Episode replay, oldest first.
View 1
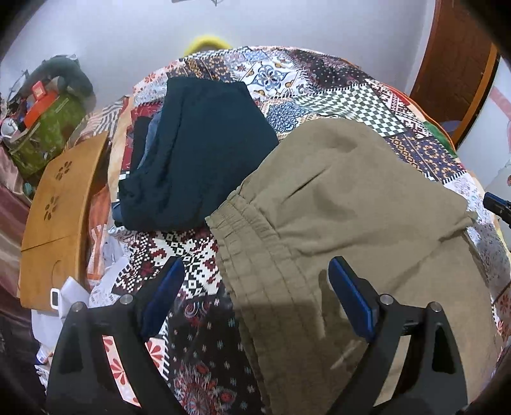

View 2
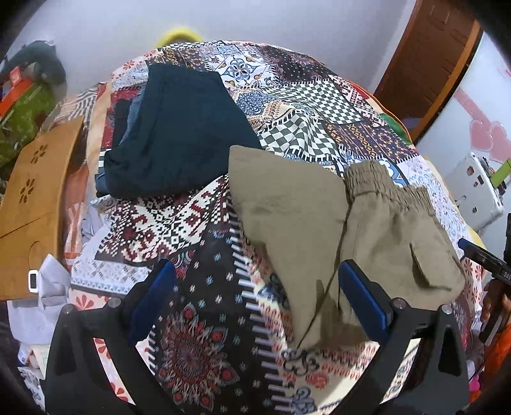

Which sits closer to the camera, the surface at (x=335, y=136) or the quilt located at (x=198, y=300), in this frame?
the quilt located at (x=198, y=300)

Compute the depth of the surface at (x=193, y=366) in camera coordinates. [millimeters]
124 mm

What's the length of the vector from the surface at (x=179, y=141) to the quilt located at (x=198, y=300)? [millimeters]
237 mm

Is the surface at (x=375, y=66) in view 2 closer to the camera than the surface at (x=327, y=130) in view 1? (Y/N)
N

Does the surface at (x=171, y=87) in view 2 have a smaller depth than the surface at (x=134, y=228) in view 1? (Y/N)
N

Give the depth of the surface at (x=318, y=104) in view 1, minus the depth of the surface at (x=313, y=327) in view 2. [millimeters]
283 mm

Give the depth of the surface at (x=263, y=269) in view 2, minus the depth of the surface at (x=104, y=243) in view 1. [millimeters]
-139 mm

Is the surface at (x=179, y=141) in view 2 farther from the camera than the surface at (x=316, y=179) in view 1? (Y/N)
Y

